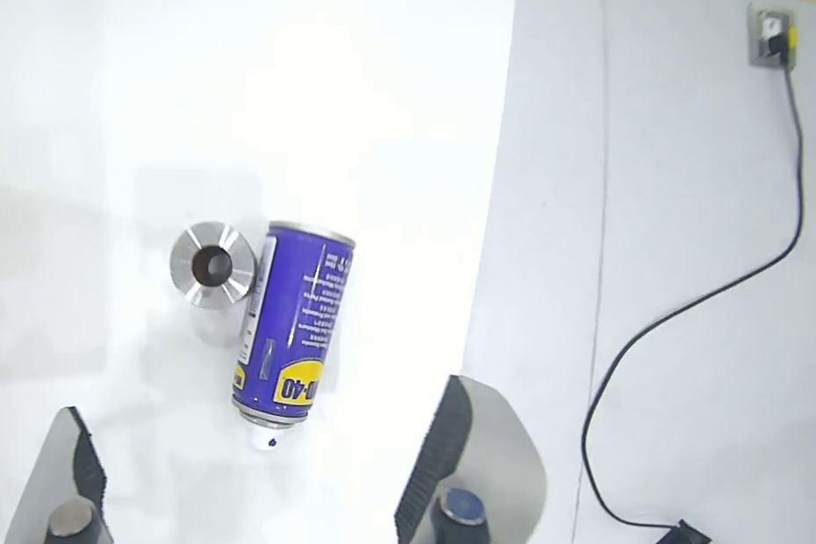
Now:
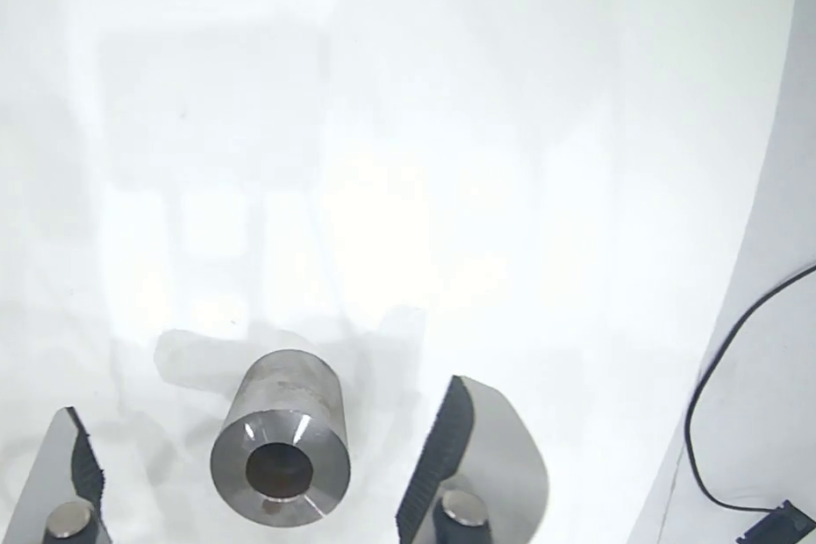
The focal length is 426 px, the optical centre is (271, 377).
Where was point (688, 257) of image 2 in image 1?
[460, 185]
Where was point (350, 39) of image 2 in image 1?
[264, 55]
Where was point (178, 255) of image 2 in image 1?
[157, 170]
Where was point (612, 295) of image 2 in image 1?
[418, 206]
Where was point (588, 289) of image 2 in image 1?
[404, 203]
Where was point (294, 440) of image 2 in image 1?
[220, 244]
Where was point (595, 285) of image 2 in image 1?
[407, 200]
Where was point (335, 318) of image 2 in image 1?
[254, 216]
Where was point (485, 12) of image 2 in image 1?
[336, 47]
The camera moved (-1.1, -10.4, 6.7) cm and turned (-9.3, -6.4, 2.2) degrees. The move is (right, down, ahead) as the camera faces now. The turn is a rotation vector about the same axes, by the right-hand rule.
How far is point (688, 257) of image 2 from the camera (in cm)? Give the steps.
Match in image 1: (460, 185)
Lens distortion: too large to triangulate
Depth ≈ 12.2 cm
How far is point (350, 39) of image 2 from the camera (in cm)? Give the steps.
Match in image 1: (264, 55)
Lens distortion: too large to triangulate
Depth ≈ 11.2 cm
